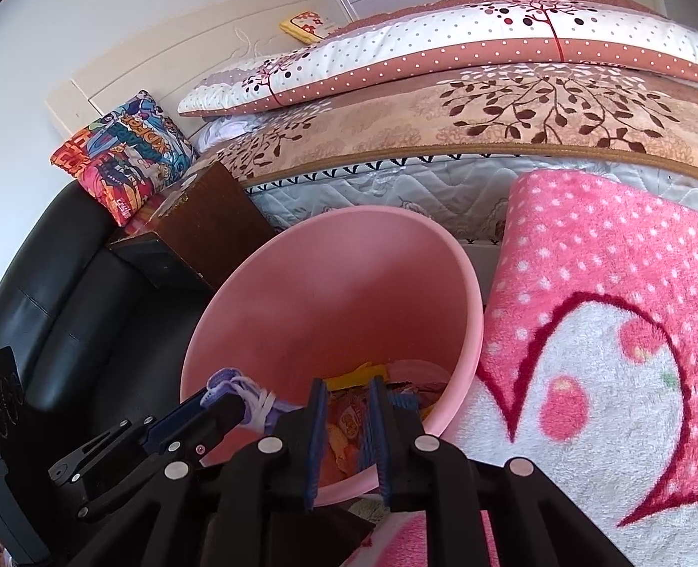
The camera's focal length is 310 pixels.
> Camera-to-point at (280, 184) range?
53.8 cm
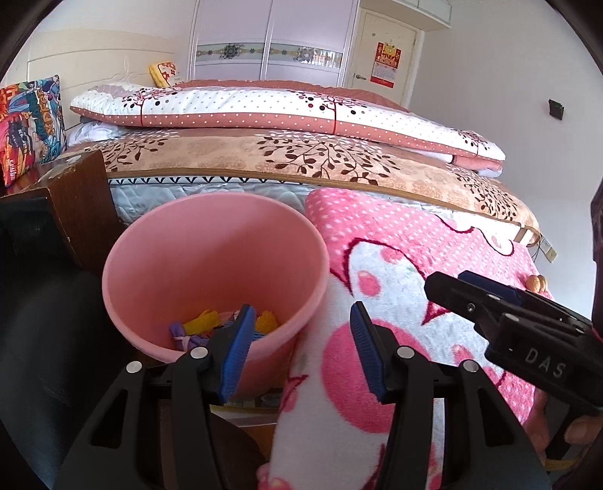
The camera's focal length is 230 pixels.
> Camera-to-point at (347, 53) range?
185.8 cm
